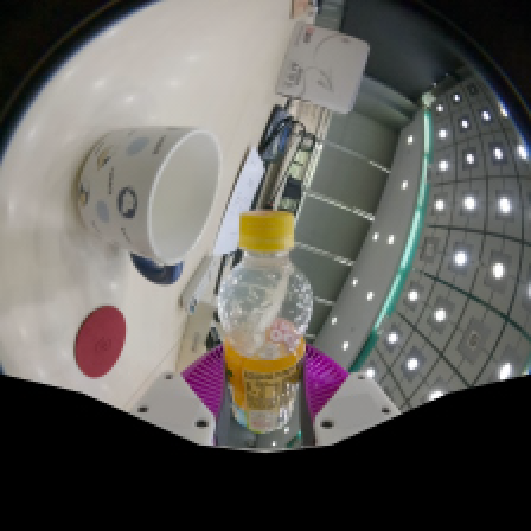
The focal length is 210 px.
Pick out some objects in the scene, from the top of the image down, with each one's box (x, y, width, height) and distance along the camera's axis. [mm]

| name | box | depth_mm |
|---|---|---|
| dark blue object | [258, 107, 36, 54] | 568 |
| white mug | [78, 126, 142, 140] | 82 |
| white paper sheet | [213, 149, 53, 107] | 530 |
| dark blue object | [130, 254, 55, 30] | 170 |

